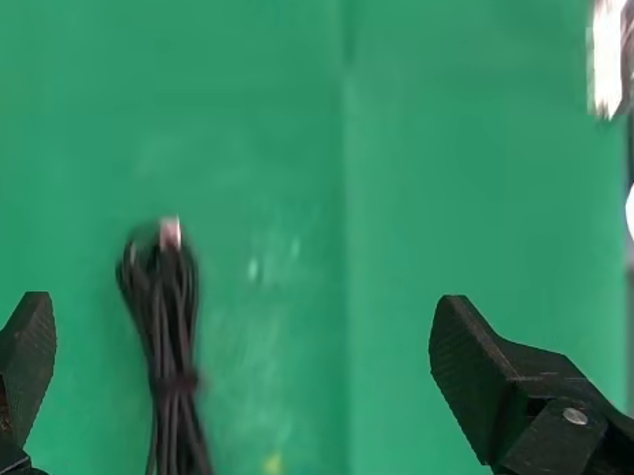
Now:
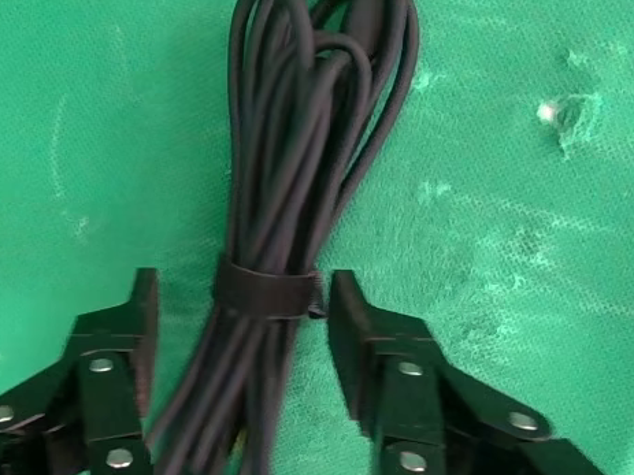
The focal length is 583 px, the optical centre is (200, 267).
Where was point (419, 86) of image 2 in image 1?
[253, 243]
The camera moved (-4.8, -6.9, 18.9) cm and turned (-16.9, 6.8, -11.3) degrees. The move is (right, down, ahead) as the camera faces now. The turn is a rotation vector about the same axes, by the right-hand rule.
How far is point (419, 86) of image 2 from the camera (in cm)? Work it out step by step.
Same point in image 1: (253, 243)
Lens distortion: small
With the camera's turn undone = (253, 243) rotated by (16.9, -6.8, 11.3) degrees = (206, 70)
Disparity in x = 206 - 419 = -213 px
Pixels from centre = 206 - 200 = 6 px
Depth = (focal length · move right - pixels from centre · move ahead) / disparity = (583 · (-4.8) - 6 · 18.9) / (-213) = (-2798.4 - 113.4) / (-213) = -2911.8 / (-213) = 13.7 cm
